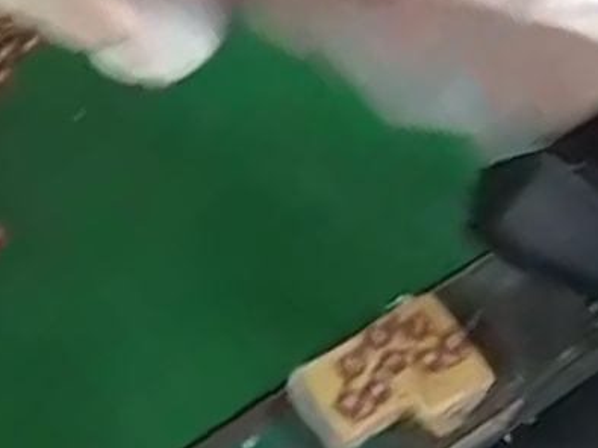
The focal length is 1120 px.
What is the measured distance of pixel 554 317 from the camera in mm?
390

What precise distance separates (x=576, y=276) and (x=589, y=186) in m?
0.031

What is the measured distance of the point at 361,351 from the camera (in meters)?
0.373

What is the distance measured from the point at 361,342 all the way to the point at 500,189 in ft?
0.229

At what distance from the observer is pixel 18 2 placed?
12.07 inches

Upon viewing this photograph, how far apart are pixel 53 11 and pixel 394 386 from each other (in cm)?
16.3

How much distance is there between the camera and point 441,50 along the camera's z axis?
12.51 inches

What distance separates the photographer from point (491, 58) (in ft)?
1.031

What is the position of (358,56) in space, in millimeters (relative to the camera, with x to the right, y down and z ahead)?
(17, -49, 332)

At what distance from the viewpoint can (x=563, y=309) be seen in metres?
0.388

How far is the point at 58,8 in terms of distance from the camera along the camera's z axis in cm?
30.6

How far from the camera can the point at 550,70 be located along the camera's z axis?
1.017 feet

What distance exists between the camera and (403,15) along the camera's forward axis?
316 millimetres

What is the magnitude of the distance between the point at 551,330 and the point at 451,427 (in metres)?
0.048

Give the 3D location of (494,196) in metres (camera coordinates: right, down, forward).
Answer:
(0.059, -0.008, 0.348)

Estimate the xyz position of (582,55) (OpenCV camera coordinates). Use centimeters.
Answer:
(7.4, -4.4, 30.4)
